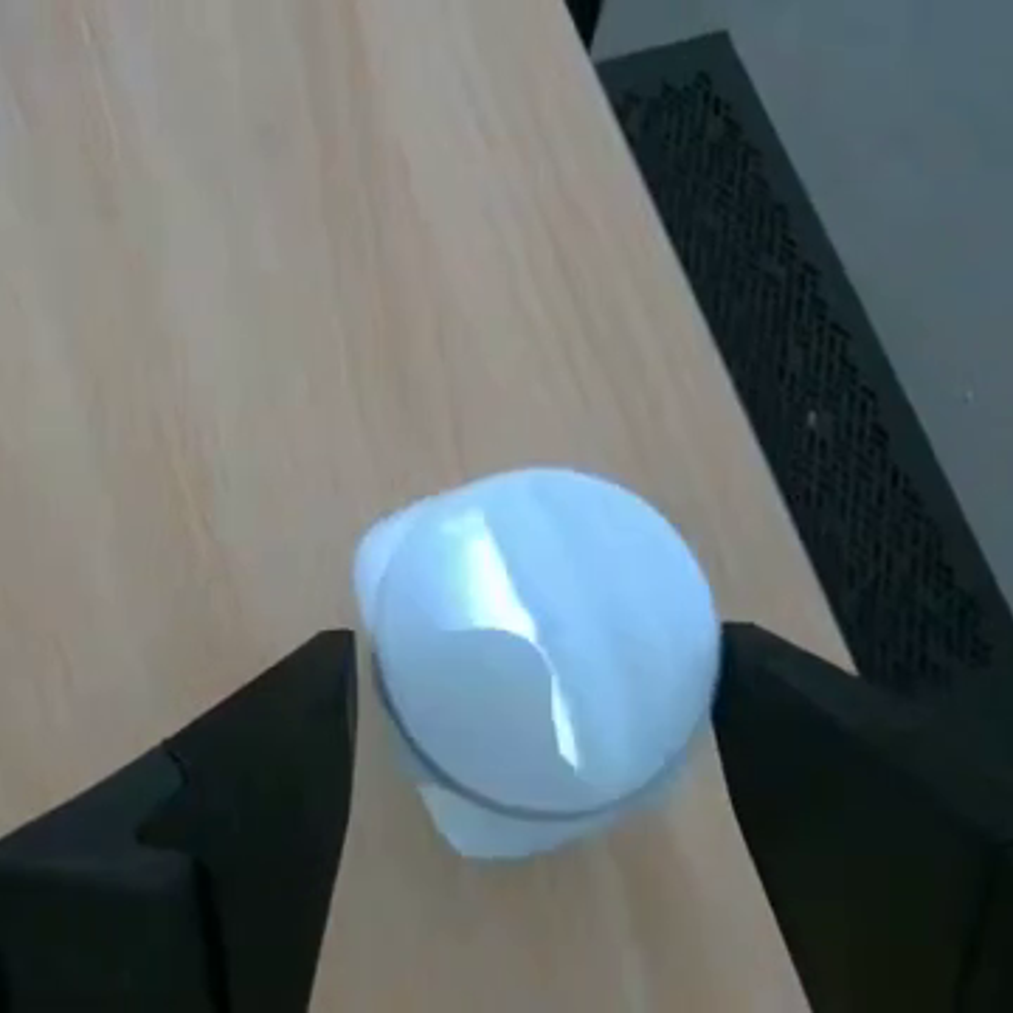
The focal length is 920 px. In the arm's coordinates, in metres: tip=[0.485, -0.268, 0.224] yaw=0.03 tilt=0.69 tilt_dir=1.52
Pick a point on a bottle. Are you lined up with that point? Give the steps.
Bottle: at (530, 586)
Going straight down, the gripper lands at: (539, 669)
Offset right in the image: about -0.003 m
Offset up in the image: about 0.007 m
Image right, in the arm's axes = (cos(yaw), sin(yaw)) = (cos(0.03), sin(0.03)) = (1.000, 0.030)
Image up, in the arm's axes = (-sin(yaw), cos(yaw)) = (-0.030, 1.000)
Move = offset right * image right + offset up * image up = -0.003 * (1.000, 0.030) + 0.007 * (-0.030, 1.000) = (-0.003, 0.007) m
Target = tip + move = (0.485, -0.268) + (-0.003, 0.007) = (0.482, -0.261) m
Length of the move = sqrt((-0.003)^2 + 0.007^2) = 0.008 m
Lined up (within 0.02 m)? 0.008 < 0.02, so yes
